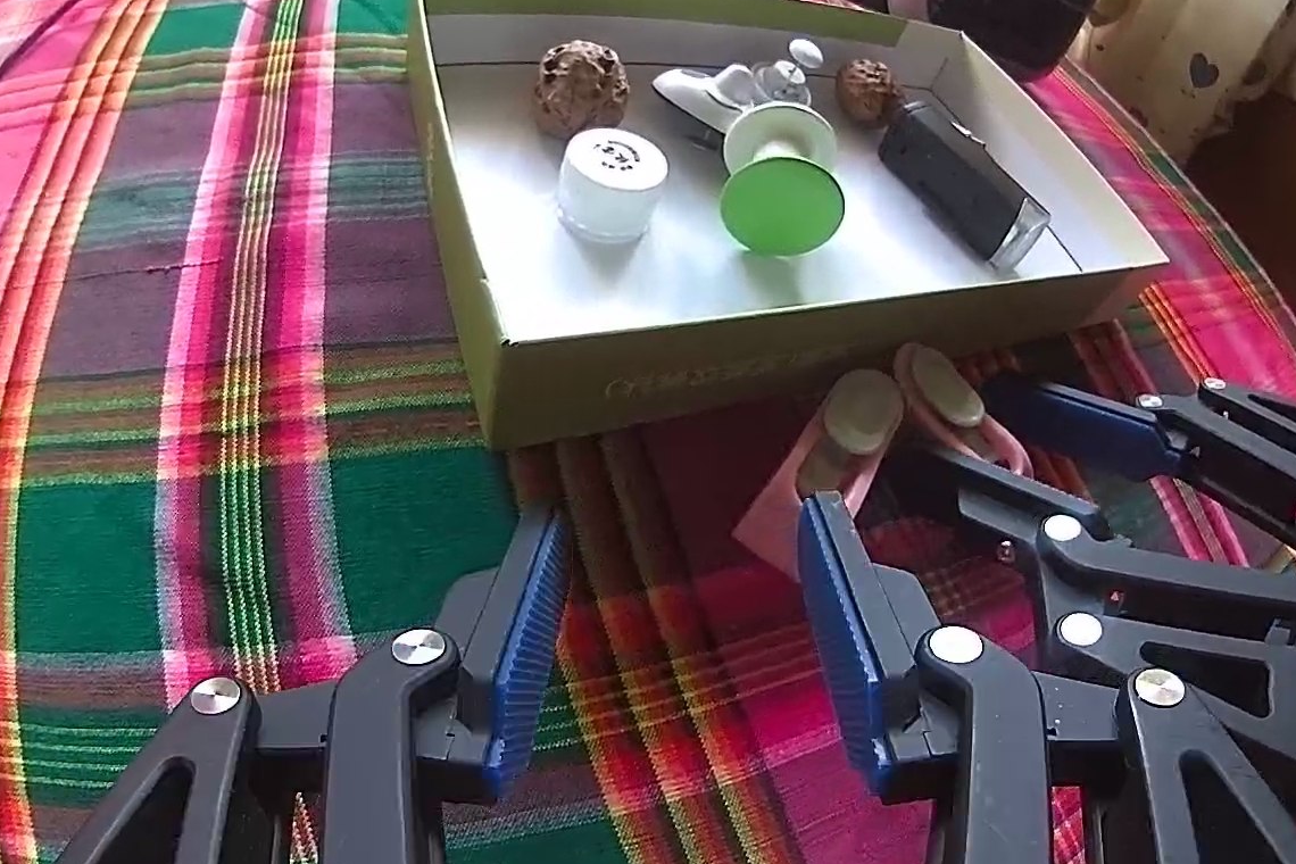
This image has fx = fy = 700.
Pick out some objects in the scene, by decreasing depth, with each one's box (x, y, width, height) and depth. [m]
- white round container: [556, 128, 112, 115]; 0.169 m
- silver metal object: [1057, 613, 46, 35]; 0.091 m
- silver metal object: [391, 628, 56, 38]; 0.077 m
- silver metal object: [928, 625, 55, 39]; 0.076 m
- silver metal object: [189, 676, 53, 39]; 0.062 m
- silver metal object: [1135, 667, 51, 41]; 0.062 m

